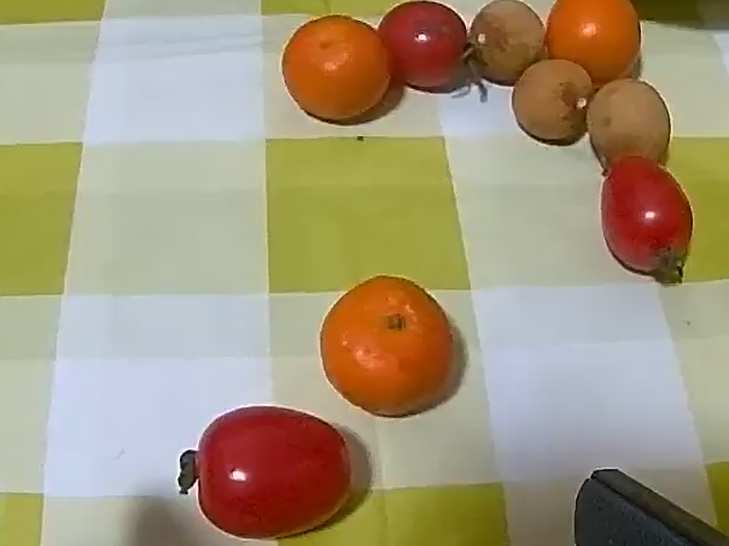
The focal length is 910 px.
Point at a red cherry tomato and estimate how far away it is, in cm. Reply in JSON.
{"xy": [425, 39], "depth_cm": 26.9}
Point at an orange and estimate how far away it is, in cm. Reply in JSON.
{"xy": [385, 332], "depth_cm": 20.6}
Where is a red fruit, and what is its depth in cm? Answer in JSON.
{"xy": [646, 212], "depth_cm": 23.3}
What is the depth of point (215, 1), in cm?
30.5
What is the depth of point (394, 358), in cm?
20.5
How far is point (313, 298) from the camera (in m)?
0.239
